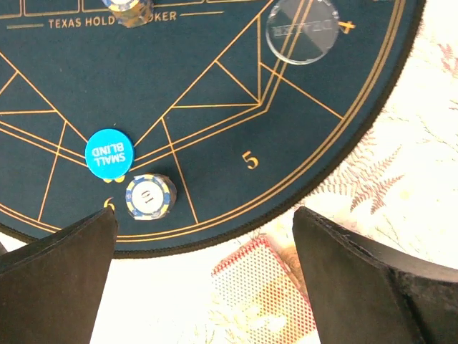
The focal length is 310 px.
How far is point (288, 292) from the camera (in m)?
0.28
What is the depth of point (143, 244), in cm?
31.0
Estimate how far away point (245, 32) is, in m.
0.29
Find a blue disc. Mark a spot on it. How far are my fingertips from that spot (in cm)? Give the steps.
Where the fingertips would meet: at (203, 213), depth ≈ 14.9 cm
Blue disc: at (108, 150), depth ≈ 30.5 cm
Forward = object depth - fingertip depth = 30.5 - 14.9 = 15.6 cm
Right of the fingertips ≈ -9.5 cm
Down from the fingertips ≈ -4.3 cm
Straight-line distance = √(forward² + right² + down²) = √(15.6² + (-9.5)² + (-4.3)²) = 18.8 cm
